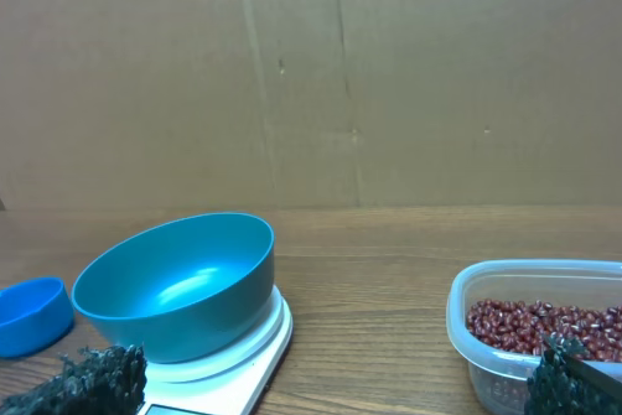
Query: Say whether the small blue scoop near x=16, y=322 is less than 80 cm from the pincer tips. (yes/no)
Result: yes
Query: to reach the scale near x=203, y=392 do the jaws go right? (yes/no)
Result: no
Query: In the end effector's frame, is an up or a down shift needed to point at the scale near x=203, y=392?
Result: In the gripper's frame, the vertical direction toward the scale near x=203, y=392 is down.
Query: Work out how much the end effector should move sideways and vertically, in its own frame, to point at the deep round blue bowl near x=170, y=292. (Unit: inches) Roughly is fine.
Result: You'd move 7 in to the left and 6 in down.
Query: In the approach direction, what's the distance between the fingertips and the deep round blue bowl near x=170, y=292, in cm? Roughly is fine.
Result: That'd be 26 cm.
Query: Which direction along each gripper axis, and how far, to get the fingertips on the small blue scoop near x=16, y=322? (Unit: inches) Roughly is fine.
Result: Measured from the fingertips in the end effector's frame, the small blue scoop near x=16, y=322 lies 13 in to the left, 7 in down and 9 in forward.
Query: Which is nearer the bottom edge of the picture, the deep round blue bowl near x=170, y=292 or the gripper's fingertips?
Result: The gripper's fingertips are closer to the bottom edge than the deep round blue bowl near x=170, y=292.
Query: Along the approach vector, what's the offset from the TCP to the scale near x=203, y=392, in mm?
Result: Something like 153 mm.
